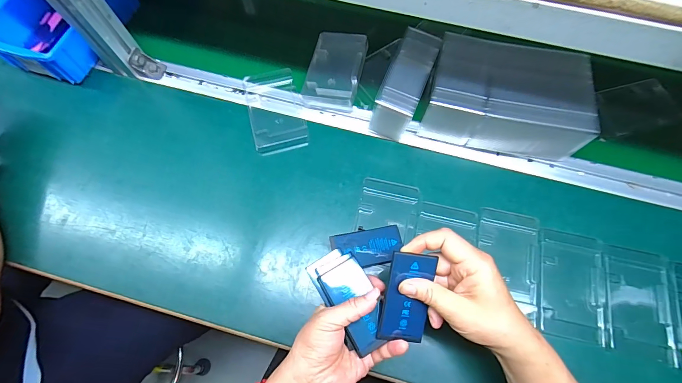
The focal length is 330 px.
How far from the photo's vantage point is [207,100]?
0.506m

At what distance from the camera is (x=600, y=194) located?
456 mm

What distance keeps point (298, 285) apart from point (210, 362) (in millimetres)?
832

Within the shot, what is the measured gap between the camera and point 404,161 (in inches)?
18.31

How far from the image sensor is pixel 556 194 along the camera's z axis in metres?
0.450

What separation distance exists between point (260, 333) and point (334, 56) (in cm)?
40.4

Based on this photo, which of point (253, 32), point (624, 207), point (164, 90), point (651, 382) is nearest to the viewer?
point (651, 382)

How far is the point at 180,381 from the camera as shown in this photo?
3.343ft

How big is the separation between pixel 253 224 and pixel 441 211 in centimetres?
24.7

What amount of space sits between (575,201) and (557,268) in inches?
4.04

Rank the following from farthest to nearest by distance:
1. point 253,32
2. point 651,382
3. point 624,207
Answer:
point 253,32 > point 624,207 > point 651,382

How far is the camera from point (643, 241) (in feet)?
1.420

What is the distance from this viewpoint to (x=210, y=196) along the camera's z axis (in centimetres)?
44.8

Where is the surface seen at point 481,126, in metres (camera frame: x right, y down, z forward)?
(0.184, -0.085, 0.433)

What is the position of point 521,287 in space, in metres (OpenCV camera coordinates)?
(0.224, 0.119, 0.411)

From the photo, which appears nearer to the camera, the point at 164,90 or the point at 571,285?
the point at 571,285

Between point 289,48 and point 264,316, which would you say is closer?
point 264,316

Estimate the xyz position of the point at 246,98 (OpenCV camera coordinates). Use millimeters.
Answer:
(-144, -142, 504)

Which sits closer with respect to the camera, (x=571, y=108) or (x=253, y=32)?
(x=571, y=108)

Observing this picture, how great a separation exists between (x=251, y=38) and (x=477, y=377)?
847 mm

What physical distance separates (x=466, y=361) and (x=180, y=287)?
35.4 cm

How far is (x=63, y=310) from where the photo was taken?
542mm

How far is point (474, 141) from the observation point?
458 mm
